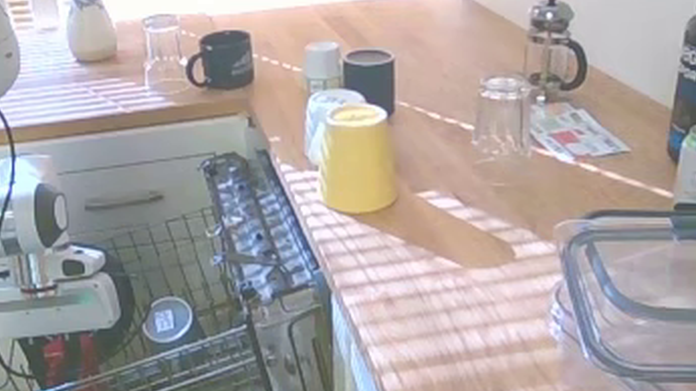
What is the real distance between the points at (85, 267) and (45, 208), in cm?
12.9
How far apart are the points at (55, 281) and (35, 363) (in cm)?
12.6
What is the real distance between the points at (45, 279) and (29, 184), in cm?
15.2
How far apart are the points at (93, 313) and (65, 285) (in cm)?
5.6
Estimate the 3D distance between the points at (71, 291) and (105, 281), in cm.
4.9
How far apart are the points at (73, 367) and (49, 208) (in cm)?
26.3
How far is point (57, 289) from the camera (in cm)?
110.6
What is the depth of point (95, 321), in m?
1.10
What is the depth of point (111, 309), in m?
1.11
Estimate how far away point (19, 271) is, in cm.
108.5
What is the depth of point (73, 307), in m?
1.11
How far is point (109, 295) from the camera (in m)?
1.11
